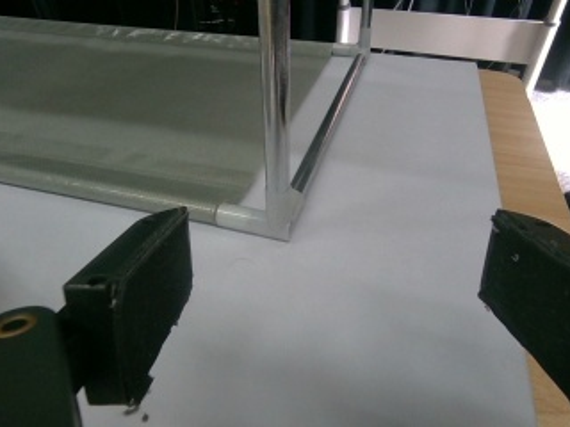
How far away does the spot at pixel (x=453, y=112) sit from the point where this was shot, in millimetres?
289 mm
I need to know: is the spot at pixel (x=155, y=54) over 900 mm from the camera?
no
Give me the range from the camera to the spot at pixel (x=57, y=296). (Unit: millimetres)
159 mm
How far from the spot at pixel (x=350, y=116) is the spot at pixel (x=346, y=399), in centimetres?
20.9 cm
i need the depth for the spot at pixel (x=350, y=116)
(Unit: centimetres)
28.4 cm
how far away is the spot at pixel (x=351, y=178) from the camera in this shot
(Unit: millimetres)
222 mm
